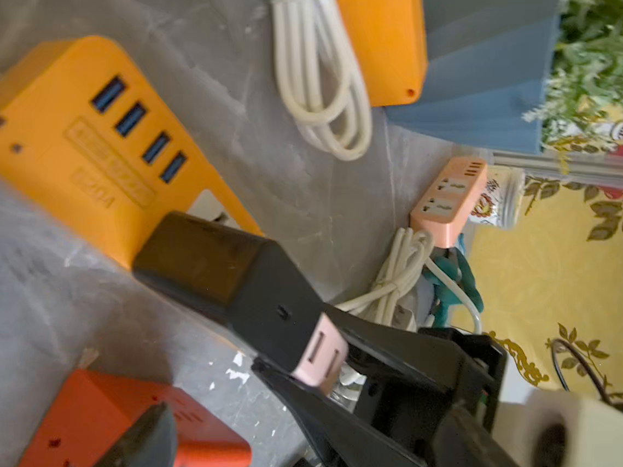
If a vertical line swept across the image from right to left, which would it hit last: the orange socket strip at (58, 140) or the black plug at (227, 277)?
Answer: The orange socket strip.
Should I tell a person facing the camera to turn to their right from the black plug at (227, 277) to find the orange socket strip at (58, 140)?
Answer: Yes.
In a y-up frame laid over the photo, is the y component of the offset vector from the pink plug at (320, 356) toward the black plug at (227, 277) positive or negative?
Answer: Positive.
